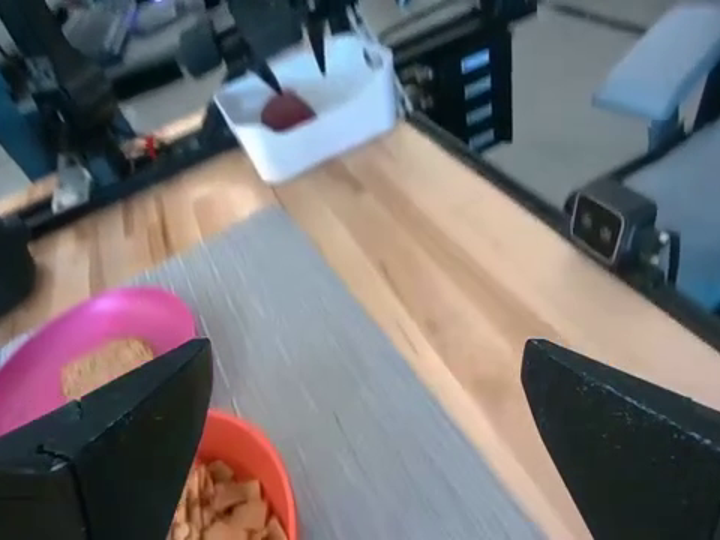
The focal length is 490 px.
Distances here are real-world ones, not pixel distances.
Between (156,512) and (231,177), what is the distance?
55.3 cm

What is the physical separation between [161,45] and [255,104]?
43.1 centimetres

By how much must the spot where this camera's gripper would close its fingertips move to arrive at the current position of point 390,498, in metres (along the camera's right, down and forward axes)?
(0.015, 0.113, 0.172)

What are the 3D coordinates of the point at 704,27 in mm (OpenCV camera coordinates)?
(457, -323, 680)

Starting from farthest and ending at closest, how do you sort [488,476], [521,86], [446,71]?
1. [521,86]
2. [446,71]
3. [488,476]

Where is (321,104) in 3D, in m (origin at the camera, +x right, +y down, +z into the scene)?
(-0.052, -0.220, 0.644)

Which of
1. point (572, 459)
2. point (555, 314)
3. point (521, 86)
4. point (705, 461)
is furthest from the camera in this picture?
point (521, 86)

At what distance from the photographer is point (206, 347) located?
3.99 inches

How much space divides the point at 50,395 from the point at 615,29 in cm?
262.9

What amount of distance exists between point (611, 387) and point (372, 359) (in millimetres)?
278

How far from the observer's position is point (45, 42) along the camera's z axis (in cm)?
49.6

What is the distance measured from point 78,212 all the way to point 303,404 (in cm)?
45.4

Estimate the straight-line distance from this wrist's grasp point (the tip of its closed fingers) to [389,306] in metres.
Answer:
0.278

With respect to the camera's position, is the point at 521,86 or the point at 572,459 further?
the point at 521,86

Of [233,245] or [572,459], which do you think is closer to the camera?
[572,459]

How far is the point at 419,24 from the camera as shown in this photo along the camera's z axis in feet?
2.480

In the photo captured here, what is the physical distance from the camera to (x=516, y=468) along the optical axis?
279mm

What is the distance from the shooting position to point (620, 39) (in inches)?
86.26

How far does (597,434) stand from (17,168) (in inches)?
45.56

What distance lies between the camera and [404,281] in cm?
40.4

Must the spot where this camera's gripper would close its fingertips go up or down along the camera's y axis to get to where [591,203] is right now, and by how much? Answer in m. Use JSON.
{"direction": "up", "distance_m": 0.066}

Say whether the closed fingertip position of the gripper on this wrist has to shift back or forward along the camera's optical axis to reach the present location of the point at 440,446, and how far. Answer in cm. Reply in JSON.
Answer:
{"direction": "forward", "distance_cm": 18.8}

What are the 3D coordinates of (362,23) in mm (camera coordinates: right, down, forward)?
(2, -312, 617)

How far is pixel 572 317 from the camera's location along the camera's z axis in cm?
34.2

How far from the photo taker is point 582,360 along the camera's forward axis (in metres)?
0.095

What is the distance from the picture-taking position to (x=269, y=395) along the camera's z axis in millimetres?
352

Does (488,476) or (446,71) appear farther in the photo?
(446,71)
